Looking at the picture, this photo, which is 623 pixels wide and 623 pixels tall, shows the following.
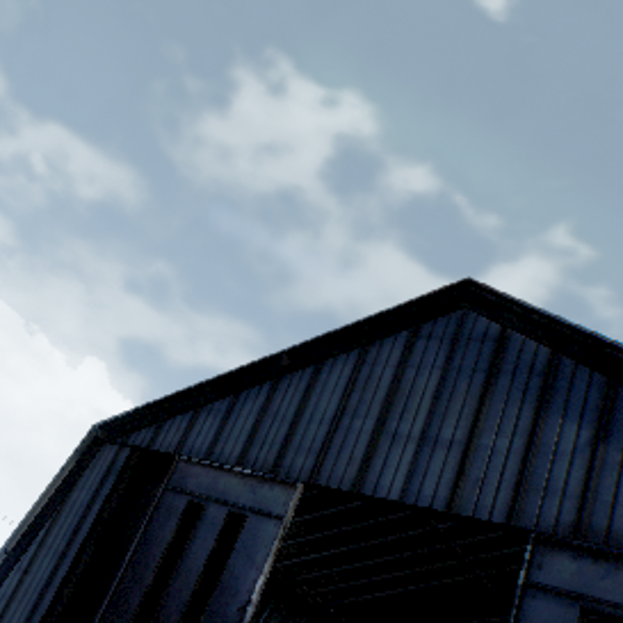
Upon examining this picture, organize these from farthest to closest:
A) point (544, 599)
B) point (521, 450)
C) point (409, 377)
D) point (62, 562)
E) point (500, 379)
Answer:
point (62, 562), point (409, 377), point (500, 379), point (521, 450), point (544, 599)

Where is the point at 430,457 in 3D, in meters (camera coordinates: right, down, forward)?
(2.56, 3.44, 18.12)

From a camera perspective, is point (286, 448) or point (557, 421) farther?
point (286, 448)

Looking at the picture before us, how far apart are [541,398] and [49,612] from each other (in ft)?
47.7

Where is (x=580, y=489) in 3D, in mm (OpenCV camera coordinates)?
(5128, 3572, 16123)

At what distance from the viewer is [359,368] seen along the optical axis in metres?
20.9

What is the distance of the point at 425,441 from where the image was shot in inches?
726

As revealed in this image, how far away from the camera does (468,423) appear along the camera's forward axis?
18222mm

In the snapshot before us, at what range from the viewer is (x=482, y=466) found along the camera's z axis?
57.0 feet

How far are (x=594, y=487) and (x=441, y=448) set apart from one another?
3.30 metres

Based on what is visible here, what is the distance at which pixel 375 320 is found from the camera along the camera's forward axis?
21.4 metres

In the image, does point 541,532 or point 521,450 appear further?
point 521,450

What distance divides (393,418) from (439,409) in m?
1.16

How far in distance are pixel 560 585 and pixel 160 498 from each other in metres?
10.8

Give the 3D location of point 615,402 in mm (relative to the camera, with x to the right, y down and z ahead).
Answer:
(6068, 1923, 16974)

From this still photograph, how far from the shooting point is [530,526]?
16.1 meters

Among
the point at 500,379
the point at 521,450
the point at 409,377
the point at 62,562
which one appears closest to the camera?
the point at 521,450

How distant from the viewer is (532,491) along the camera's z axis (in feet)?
54.2

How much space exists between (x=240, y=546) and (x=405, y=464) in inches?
182

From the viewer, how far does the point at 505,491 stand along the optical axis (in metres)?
16.8

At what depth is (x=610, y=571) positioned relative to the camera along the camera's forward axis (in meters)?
14.8

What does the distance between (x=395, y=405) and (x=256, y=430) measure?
165 inches

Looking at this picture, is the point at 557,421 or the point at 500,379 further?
the point at 500,379
